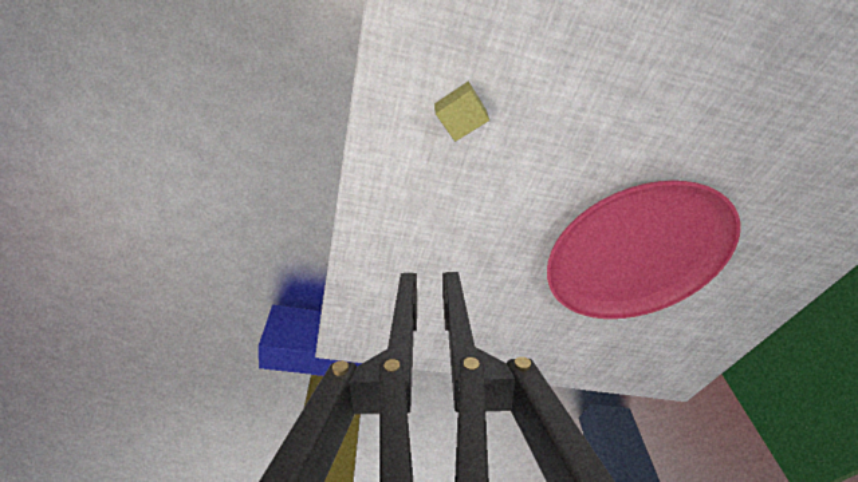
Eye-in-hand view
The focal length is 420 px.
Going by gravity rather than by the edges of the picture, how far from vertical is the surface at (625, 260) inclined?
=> Roughly 90 degrees
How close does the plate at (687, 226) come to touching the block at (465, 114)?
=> Roughly 0.18 m
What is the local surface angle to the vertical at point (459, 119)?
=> Roughly 90 degrees
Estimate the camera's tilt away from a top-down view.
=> Roughly 40 degrees
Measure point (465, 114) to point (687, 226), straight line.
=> Roughly 0.36 m
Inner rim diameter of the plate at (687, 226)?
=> Roughly 0.25 m
